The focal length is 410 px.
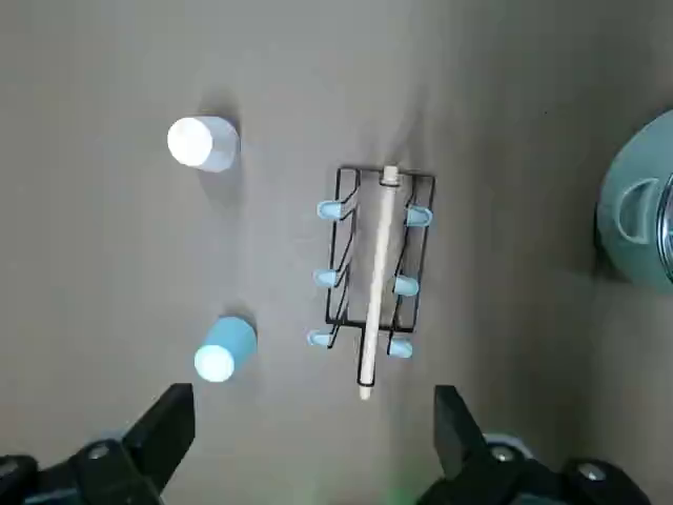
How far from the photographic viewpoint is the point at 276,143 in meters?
0.56

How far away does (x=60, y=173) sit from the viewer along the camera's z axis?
0.59 metres

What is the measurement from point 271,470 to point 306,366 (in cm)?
20.6

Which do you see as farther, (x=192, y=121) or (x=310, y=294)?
(x=310, y=294)

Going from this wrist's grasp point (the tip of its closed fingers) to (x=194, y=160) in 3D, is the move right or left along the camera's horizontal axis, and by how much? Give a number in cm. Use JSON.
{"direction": "left", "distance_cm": 16.7}

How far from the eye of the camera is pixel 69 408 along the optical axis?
2.254 ft

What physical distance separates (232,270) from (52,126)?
1.077 ft

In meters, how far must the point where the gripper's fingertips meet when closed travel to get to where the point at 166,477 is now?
0.06

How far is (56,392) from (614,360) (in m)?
0.89

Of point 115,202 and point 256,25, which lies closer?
point 256,25

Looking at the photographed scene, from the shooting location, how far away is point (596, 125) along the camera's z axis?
1.732 ft

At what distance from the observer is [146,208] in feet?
1.97

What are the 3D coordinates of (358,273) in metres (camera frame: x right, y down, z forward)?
(0.029, 0.021, 0.599)

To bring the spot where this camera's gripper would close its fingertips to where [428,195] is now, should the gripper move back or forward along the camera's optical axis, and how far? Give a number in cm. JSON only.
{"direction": "forward", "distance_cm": 40.9}

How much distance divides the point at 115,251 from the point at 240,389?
11.39 inches

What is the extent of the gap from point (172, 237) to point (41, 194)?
0.21 m

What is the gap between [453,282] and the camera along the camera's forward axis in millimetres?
591

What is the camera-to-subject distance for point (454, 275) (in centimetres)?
58.8

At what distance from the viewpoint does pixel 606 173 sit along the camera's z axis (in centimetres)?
54.0

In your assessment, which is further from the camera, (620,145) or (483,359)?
(483,359)

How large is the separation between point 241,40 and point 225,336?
0.40 m

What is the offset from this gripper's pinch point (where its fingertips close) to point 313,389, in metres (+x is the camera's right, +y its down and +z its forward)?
(-0.031, 0.158, 0.492)

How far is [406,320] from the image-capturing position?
607 mm

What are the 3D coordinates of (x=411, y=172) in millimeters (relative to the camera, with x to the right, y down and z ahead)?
(100, -118, 558)

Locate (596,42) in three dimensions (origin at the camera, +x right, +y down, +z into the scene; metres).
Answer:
(0.323, -0.270, 0.506)

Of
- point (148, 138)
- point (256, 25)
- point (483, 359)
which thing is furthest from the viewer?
point (483, 359)

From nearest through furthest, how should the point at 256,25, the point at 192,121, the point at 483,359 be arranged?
the point at 192,121 → the point at 256,25 → the point at 483,359
